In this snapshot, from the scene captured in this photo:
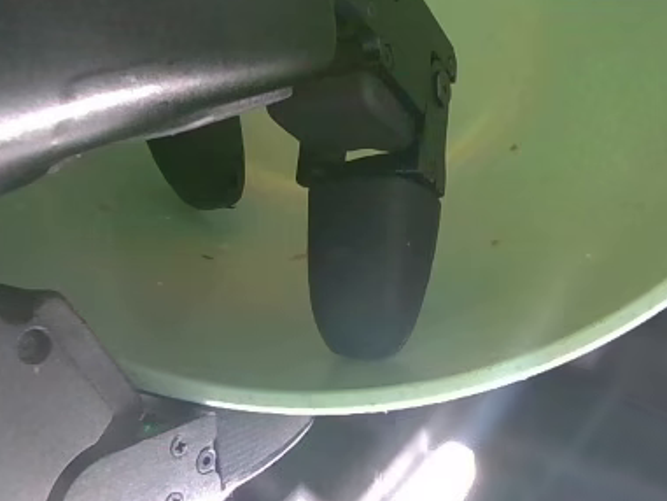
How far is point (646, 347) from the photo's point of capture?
335.9 cm

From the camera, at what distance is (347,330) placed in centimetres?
13.1

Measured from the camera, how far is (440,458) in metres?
3.48

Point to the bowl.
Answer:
(620, 44)

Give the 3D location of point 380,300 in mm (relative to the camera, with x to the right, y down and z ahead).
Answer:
(9, 9, 131)

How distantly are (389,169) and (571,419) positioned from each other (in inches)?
140.99

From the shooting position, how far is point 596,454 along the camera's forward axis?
10.589 feet

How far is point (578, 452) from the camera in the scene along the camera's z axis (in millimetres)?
3279

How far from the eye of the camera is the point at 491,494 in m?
3.39

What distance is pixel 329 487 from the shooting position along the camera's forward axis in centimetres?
335.7

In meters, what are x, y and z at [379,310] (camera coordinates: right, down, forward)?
(0.009, 0.011, 0.131)

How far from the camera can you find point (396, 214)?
0.13 meters
